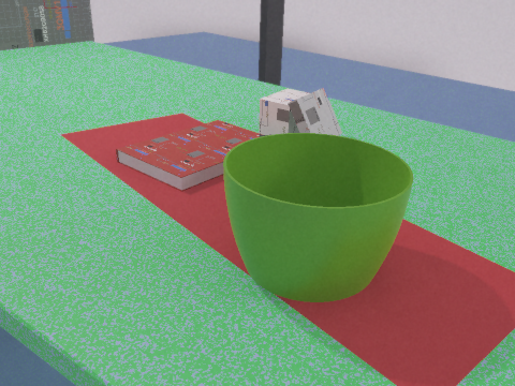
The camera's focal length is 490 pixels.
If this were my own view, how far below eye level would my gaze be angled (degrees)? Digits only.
26
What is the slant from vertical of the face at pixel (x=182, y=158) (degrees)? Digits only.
90
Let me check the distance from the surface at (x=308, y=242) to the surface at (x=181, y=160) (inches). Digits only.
13
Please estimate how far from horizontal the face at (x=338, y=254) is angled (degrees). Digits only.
80
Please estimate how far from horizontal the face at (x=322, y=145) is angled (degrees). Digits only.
88
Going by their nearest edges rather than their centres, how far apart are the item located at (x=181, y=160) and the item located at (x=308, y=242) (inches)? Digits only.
5
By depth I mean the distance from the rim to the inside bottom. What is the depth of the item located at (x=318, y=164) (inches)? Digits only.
4
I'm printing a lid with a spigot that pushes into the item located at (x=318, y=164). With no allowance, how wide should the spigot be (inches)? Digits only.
7
